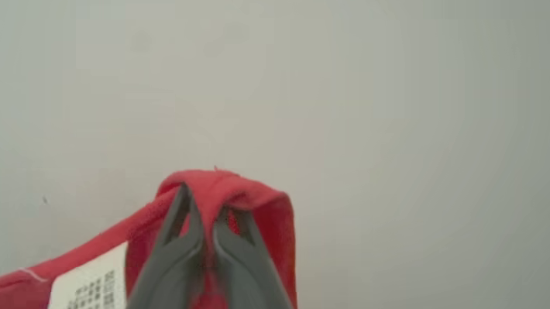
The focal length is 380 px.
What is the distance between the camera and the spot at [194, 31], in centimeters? Looks like 37.5 centimeters.
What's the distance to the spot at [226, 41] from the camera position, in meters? Depth: 0.371 meters.
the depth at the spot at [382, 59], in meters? Approximately 0.344 meters.
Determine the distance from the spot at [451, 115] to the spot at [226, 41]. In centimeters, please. Roughly 21.0 centimeters.
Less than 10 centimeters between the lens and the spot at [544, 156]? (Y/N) N.
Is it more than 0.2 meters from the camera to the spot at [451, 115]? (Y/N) Y.
